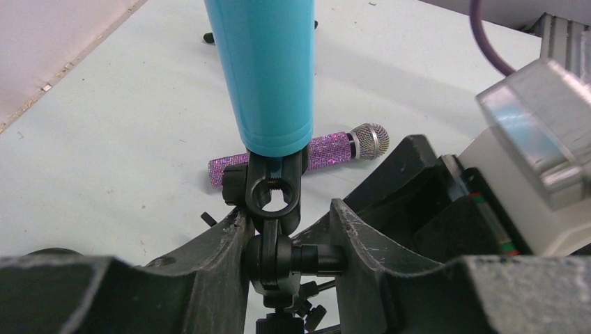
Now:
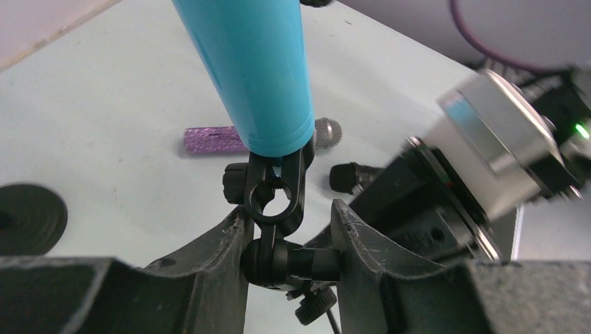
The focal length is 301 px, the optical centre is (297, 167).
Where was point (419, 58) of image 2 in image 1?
[462, 31]
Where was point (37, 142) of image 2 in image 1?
[54, 198]
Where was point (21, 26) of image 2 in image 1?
[23, 72]
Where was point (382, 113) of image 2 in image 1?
[430, 105]
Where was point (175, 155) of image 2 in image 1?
[202, 192]
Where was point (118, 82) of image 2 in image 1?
[129, 116]
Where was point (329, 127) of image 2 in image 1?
[374, 135]
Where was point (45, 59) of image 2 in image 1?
[52, 103]
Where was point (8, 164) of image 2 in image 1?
[27, 228]
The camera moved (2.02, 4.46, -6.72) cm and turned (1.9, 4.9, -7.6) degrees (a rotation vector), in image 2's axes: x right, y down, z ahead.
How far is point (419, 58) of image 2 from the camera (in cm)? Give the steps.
In image 1: (462, 31)
Lens distortion: small
Without the rotation = (462, 31) rotated by (-1.9, -4.9, 7.6) degrees = (443, 68)
Disparity in x = 443 - 419 = 24 px
Pixels from centre = 443 - 297 = 146 px
Depth = (focal length * move right - pixels from centre * move ahead) / disparity = (301 * 2.02 - 146 * (-6.72)) / 24 = (608.02 - (-981.12)) / 24 = 1589.14 / 24 = 66.2 cm
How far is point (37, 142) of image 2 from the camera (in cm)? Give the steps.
In image 1: (54, 198)
Lens distortion: small
Without the rotation = (54, 198) rotated by (-1.9, -4.9, 7.6) degrees = (5, 174)
Disparity in x = 5 - 37 = -32 px
Pixels from centre = 5 - 297 = -292 px
Depth = (focal length * move right - pixels from centre * move ahead) / disparity = (301 * 2.02 - (-292) * (-6.72)) / (-32) = (608.02 - 1962.24) / (-32) = -1354.22 / (-32) = 42.3 cm
